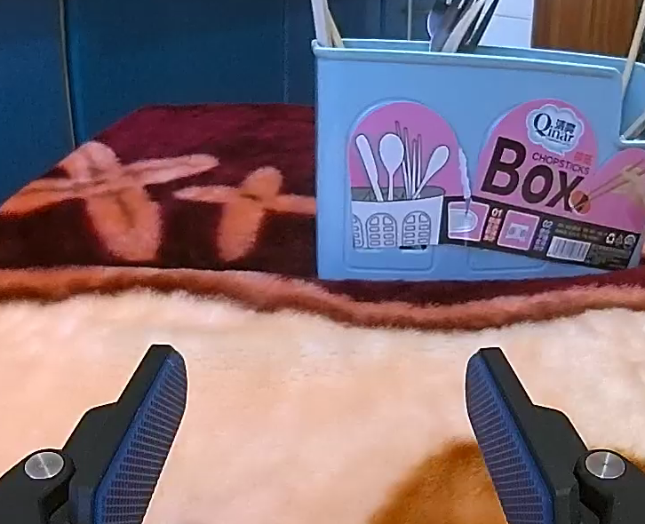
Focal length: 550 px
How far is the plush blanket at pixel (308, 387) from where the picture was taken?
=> It's about 19.7 centimeters away.
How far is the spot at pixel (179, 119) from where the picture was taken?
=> It's about 50.0 centimeters away.
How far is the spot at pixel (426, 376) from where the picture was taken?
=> It's about 20.2 centimeters away.
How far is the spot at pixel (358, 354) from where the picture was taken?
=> It's about 21.2 centimeters away.
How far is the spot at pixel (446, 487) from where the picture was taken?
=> It's about 15.9 centimeters away.
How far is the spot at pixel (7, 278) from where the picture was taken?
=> It's about 25.0 centimeters away.
